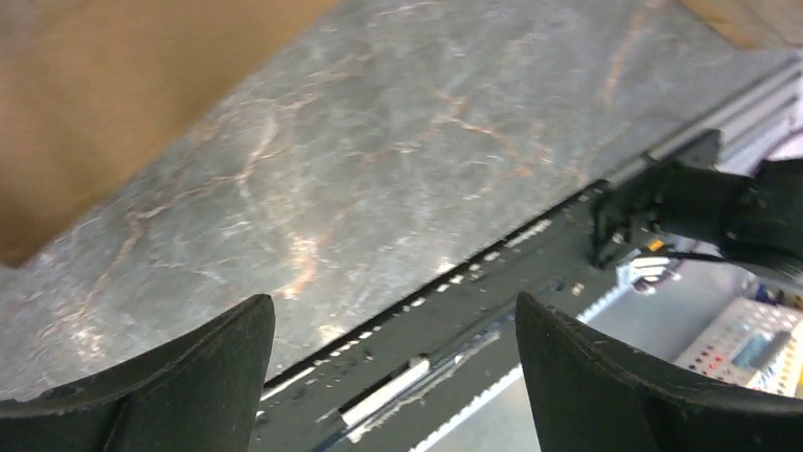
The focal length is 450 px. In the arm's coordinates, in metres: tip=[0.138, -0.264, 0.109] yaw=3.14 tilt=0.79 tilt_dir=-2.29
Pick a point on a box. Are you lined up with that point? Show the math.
Box: pixel (87, 74)
Where the gripper would land, going straight down: (282, 234)
Gap right in the picture ≈ -0.070 m
Gap up in the picture ≈ 0.075 m
Picture right, in the arm's axes = (cos(yaw), sin(yaw)) = (cos(3.14), sin(3.14)) = (-1.000, 0.002)
Picture up, in the arm's axes = (-sin(yaw), cos(yaw)) = (-0.002, -1.000)
Move = gap right × picture right + gap up × picture up = -0.070 × (-1.000, 0.002) + 0.075 × (-0.002, -1.000) = (0.070, -0.075) m
Target = tip + move = (0.138, -0.264) + (0.070, -0.075) = (0.208, -0.339) m
Length of the move = √(0.070² + (-0.075)²) = 0.103 m
Lined up (within 0.02 m)? 0.103 ≥ 0.02, so no
